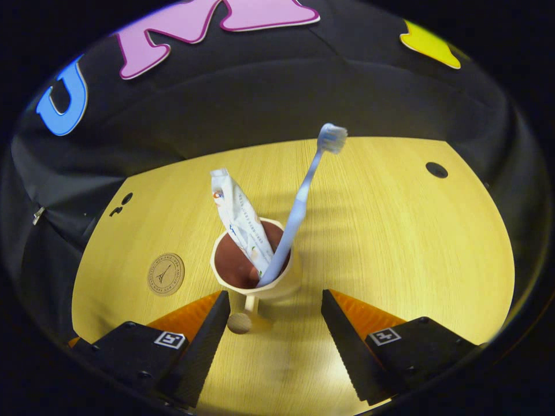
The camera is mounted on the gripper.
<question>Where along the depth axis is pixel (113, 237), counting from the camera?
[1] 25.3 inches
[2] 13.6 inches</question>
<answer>[2]</answer>
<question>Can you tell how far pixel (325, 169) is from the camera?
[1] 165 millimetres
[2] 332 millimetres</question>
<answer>[2]</answer>
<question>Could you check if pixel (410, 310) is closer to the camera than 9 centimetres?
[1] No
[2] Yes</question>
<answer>[1]</answer>
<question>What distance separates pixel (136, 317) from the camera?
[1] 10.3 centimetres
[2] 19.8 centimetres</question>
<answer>[2]</answer>
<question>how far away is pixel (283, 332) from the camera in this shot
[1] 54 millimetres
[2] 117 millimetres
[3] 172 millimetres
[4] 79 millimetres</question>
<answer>[3]</answer>
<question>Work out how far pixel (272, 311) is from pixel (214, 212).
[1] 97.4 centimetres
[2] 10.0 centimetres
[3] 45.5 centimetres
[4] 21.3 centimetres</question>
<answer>[4]</answer>
